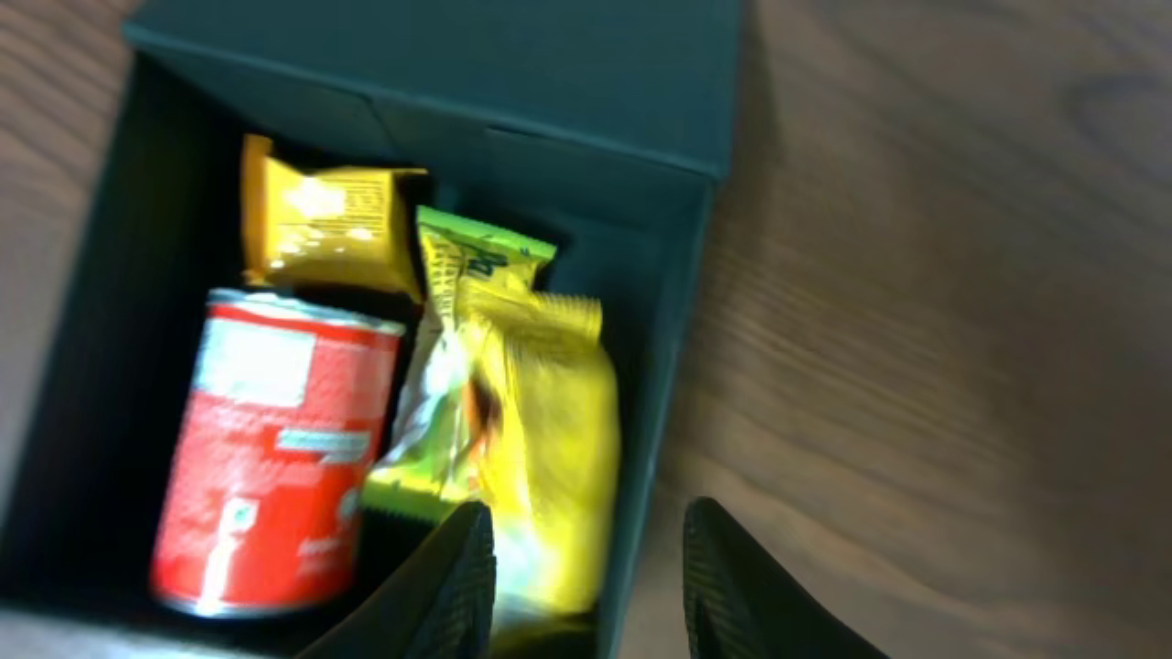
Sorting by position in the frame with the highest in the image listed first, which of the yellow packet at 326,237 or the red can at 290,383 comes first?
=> the yellow packet
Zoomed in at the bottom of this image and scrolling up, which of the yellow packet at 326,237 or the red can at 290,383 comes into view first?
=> the red can
